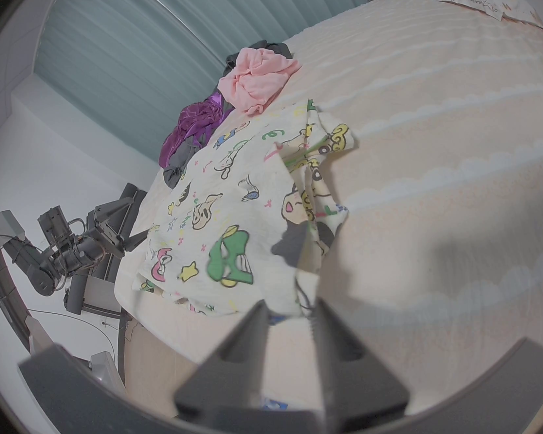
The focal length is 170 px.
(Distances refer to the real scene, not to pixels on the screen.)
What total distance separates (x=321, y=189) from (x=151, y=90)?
2053 millimetres

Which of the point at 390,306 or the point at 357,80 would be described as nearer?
the point at 390,306

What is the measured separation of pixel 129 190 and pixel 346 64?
8.134ft

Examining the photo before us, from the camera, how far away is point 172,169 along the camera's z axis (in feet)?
1.301

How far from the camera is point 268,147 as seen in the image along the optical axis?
0.143m

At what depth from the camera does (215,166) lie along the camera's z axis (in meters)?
0.188

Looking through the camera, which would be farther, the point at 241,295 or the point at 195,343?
the point at 195,343

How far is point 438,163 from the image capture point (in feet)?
0.264

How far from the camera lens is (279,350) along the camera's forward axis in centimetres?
10.2

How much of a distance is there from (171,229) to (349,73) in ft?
1.075

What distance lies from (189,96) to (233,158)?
1780 mm

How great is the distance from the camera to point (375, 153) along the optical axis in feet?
0.385

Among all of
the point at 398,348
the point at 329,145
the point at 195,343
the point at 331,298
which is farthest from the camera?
the point at 195,343

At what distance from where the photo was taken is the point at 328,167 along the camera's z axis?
0.466ft

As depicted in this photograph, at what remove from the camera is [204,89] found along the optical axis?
1.277 m

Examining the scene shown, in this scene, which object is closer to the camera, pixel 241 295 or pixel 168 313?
pixel 241 295

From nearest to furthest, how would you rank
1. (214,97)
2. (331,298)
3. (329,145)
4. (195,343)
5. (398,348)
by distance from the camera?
(398,348) → (331,298) → (329,145) → (195,343) → (214,97)

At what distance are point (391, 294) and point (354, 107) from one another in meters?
0.187

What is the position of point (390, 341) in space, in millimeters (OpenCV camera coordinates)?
(63, 69, 66)

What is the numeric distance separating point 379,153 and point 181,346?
29.4 cm

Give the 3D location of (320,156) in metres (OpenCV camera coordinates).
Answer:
(0.041, -0.051, 0.134)

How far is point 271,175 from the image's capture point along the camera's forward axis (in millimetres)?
113

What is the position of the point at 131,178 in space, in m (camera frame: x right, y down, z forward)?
(-1.824, -0.484, 1.824)
